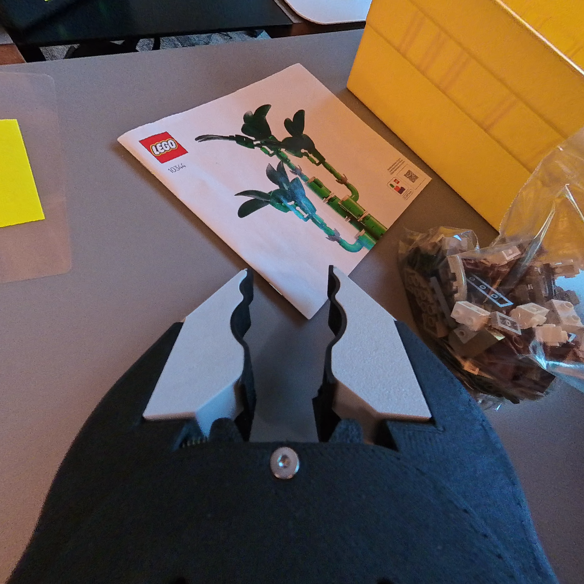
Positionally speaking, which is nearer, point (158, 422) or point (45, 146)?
point (158, 422)

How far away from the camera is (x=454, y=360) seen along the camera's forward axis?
15.7 centimetres

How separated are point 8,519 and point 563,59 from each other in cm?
36.3

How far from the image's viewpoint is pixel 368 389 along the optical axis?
2.69 inches

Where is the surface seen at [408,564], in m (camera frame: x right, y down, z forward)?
(0.018, 0.043, 0.038)

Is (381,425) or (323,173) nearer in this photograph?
(381,425)

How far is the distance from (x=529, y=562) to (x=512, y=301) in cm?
13.4

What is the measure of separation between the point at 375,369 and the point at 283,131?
21.4 centimetres

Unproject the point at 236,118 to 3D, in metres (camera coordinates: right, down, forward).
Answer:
(-0.046, -0.143, 0.202)

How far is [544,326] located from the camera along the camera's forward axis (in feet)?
0.416

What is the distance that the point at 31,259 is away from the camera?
0.429 ft

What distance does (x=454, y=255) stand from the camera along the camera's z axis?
14.4cm

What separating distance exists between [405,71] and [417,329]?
220 millimetres

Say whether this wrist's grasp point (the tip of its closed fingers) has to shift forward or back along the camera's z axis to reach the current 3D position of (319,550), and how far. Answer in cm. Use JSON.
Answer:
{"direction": "back", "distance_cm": 11.3}

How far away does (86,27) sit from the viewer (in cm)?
19.4

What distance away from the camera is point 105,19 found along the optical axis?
20.2 cm

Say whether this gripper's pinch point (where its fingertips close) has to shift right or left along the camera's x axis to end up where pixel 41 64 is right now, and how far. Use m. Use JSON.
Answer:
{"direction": "left", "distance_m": 0.176}

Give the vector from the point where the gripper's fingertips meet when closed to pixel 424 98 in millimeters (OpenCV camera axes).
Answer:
(116, -154, 60)

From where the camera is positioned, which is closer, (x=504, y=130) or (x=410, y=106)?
(x=504, y=130)

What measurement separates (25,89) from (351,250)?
246mm

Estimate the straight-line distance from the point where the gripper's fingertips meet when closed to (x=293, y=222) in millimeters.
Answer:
46

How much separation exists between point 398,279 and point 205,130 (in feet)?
0.618

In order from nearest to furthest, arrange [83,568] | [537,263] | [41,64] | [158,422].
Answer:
[83,568] < [158,422] < [537,263] < [41,64]

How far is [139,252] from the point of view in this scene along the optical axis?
5.76 inches

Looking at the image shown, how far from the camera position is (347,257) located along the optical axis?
18.2 centimetres

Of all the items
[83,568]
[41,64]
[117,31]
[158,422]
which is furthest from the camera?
[117,31]

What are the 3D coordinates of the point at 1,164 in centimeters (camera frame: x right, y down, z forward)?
(-16.9, -7.5, 14.3)
